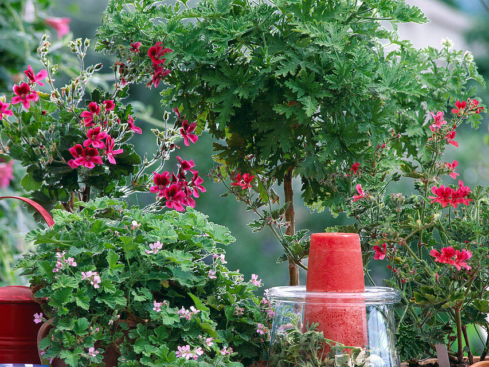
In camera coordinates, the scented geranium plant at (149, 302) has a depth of 5 ft.
